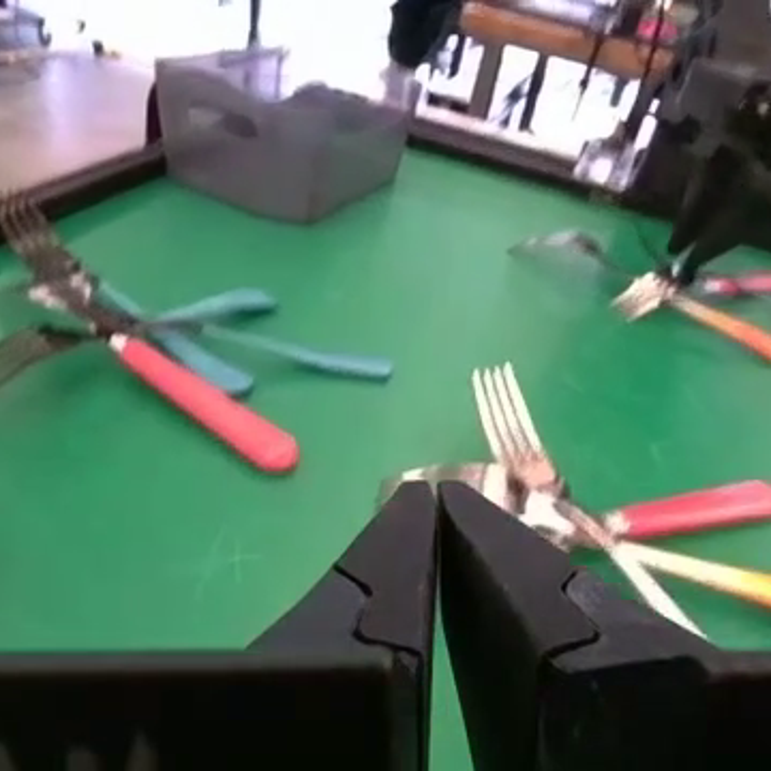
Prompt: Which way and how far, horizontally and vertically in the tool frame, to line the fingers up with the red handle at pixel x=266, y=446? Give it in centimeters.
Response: 5.3cm left and 6.3cm down

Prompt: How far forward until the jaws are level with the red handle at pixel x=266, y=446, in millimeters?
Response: approximately 164mm

